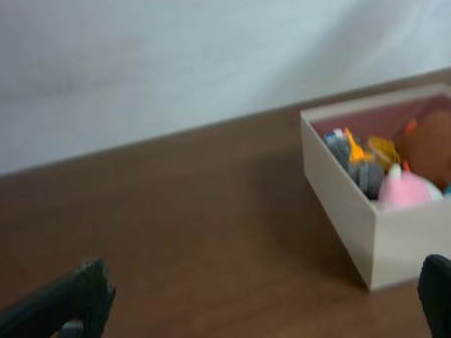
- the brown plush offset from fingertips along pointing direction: 233 millimeters
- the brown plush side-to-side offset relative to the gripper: Right: 187 millimeters
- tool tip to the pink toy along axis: 196 millimeters
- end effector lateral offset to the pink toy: Right: 136 millimeters
